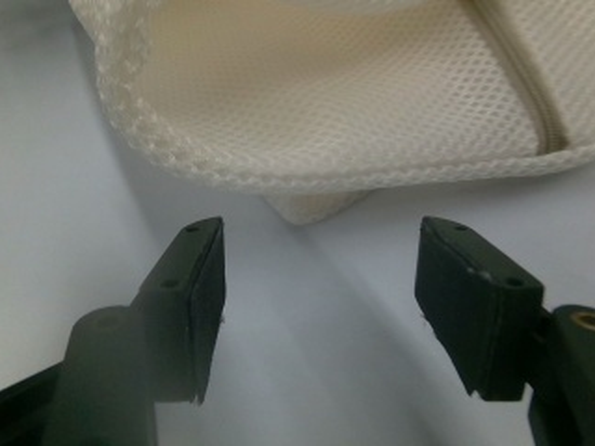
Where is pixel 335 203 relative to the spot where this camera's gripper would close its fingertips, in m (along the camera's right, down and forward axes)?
(0.010, -0.014, 0.050)

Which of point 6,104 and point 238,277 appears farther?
point 6,104

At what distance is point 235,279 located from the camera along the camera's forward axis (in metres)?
0.153

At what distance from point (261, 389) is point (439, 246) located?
3.09 inches

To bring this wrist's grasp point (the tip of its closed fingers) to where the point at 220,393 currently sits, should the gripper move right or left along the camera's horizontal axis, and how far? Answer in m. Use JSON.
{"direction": "left", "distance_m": 0.031}

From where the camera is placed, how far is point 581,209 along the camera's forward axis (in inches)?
6.15

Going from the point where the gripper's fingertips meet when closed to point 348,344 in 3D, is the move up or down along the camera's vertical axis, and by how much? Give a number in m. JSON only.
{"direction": "down", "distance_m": 0.035}

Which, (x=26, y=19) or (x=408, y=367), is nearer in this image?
(x=408, y=367)

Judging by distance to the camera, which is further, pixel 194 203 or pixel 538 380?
pixel 194 203

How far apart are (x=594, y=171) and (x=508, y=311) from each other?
132 millimetres

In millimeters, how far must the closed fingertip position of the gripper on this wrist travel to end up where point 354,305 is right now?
41

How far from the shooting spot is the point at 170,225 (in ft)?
0.552

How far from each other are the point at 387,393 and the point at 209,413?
0.187 feet

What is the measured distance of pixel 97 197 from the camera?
17.9 cm

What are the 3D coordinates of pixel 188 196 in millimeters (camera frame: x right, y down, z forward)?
(-48, -12, 176)

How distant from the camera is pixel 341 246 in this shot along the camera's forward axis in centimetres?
15.7

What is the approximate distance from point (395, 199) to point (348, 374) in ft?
0.236

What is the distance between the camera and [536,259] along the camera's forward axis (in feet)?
0.482

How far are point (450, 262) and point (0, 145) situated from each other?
0.744 ft

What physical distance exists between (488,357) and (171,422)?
0.328ft

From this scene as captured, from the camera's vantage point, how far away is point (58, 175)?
18.9cm

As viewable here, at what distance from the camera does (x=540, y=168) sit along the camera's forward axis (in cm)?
15.9

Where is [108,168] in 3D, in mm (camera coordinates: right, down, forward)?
(-90, -26, 189)

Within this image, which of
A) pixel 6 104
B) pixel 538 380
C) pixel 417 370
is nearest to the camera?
pixel 538 380

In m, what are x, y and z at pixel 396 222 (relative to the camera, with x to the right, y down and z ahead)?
(0.039, 0.000, 0.161)

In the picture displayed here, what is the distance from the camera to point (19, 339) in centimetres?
14.5

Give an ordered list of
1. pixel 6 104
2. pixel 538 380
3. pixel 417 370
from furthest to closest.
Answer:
pixel 6 104 > pixel 417 370 > pixel 538 380
